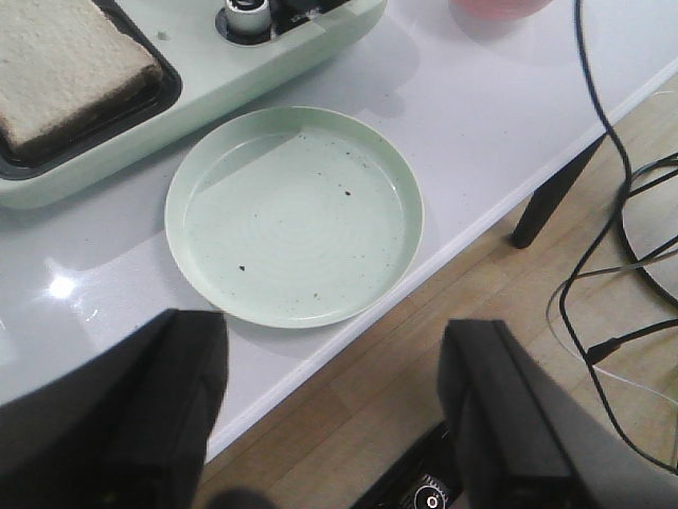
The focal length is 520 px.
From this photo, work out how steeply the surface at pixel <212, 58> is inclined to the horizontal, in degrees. 1 deg
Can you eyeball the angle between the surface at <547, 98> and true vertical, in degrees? 90 deg
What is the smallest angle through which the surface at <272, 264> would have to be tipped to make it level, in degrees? 0 deg
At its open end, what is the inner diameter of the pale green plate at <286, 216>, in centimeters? 17.5 cm
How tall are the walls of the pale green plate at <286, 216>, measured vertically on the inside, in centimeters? 1.5 cm
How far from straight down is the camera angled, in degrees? 26 deg
